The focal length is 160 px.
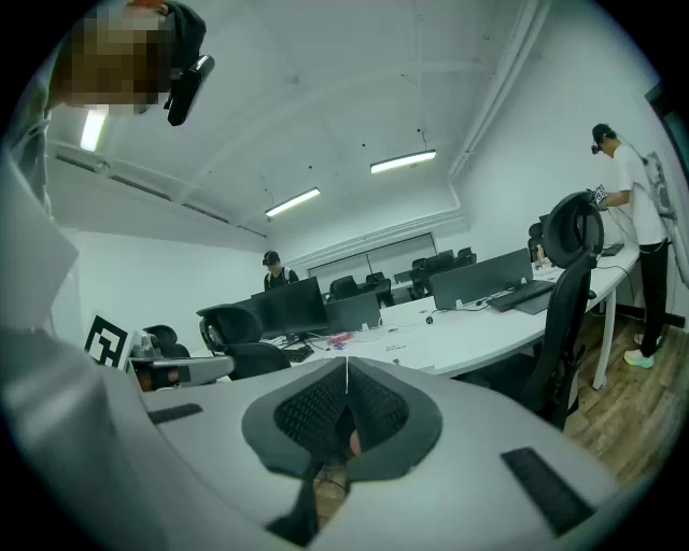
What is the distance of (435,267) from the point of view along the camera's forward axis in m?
1.783

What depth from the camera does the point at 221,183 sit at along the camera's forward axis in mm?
2339

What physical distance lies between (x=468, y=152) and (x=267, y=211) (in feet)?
13.144

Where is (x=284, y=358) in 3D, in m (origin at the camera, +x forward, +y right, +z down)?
(0.434, -0.184, 0.246)

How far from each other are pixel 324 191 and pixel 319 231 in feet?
3.357

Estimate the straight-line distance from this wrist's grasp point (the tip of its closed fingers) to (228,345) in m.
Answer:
0.575

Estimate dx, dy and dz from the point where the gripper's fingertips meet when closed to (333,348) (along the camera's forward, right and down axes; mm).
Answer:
(828, -77, 384)

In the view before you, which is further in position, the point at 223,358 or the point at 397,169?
the point at 397,169

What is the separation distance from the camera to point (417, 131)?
2237mm

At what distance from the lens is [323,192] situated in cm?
358.1

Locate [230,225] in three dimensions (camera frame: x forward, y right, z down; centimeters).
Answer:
(336.0, -281.1, -122.8)

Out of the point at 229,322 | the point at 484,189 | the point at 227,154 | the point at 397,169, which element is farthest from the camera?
the point at 397,169

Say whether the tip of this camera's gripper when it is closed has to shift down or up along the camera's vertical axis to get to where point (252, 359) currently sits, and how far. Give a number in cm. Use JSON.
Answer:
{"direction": "down", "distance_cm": 22.1}

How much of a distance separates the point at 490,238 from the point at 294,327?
381.5cm

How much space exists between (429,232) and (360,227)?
6.021 feet

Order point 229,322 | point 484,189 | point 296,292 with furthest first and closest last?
point 484,189 → point 296,292 → point 229,322

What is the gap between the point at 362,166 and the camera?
3.009 m

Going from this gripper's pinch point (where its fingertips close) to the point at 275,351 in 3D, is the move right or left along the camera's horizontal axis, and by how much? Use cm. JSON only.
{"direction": "left", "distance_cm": 20.0}

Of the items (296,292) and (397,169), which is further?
(397,169)

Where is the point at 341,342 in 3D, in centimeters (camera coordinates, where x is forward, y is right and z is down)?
(98.7, -3.3, 42.3)

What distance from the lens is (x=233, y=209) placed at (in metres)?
3.176

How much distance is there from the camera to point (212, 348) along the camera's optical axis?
0.440 m

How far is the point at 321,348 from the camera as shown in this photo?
3.161 ft

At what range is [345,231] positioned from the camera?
3897 millimetres

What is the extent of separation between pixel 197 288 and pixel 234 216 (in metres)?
2.136

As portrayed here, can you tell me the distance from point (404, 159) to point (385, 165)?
322mm

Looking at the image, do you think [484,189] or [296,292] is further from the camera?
[484,189]
